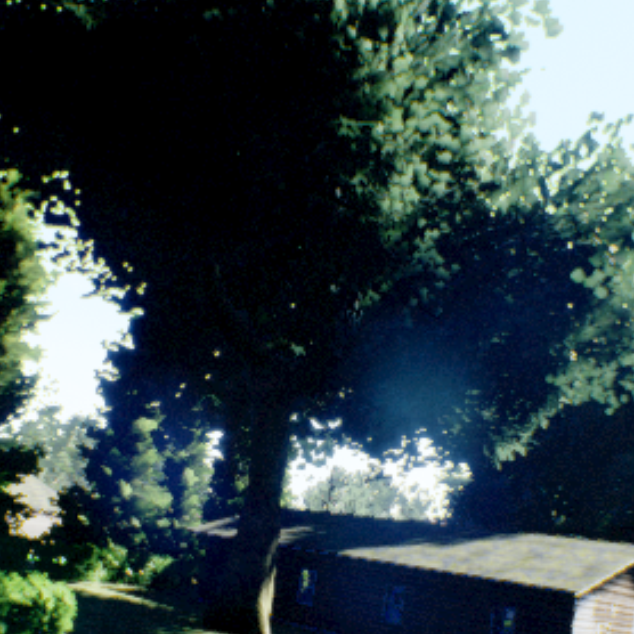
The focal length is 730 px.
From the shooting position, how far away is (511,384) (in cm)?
2563

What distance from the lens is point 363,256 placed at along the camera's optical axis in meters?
20.6

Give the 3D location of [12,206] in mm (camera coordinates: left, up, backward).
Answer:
(17722, 6014, -43945)

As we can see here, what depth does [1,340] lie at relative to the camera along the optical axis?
40677 millimetres

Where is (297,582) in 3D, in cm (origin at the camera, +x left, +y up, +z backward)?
(89, -1249, -3238)

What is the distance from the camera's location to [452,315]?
980 inches

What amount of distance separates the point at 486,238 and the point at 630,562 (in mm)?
13246

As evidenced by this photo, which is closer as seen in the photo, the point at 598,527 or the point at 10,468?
the point at 10,468

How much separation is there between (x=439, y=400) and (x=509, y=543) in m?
9.58

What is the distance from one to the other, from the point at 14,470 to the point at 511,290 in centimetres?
2956

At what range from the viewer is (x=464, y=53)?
71.2 feet

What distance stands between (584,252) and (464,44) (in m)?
7.24

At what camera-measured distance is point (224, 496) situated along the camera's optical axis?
49990mm

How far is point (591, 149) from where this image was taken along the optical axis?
21.5 metres

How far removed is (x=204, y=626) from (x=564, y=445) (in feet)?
78.9

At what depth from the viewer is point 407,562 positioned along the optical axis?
2758 centimetres

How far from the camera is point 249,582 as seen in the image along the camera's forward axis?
2586 cm

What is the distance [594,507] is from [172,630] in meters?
28.1

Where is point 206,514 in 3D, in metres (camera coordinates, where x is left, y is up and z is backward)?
(7.67, -13.90, -48.95)
